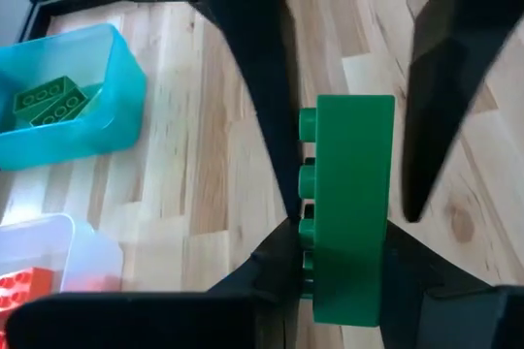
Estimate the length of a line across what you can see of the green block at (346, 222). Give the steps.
Real span ≈ 6.2 cm
Endpoints: (346, 95), (346, 325)
Span in the image = 325 - 95 = 230 px
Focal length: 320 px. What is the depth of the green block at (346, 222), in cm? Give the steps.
Distance = focal length * real span / span in the image = 320 * 6.2 / 230 = 8.6 cm
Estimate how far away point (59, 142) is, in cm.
31.7
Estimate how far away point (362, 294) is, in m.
0.09
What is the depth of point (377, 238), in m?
0.08
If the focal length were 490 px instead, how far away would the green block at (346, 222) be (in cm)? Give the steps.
Distance = focal length * real span / span in the image = 490 * 6.2 / 230 = 13.2 cm
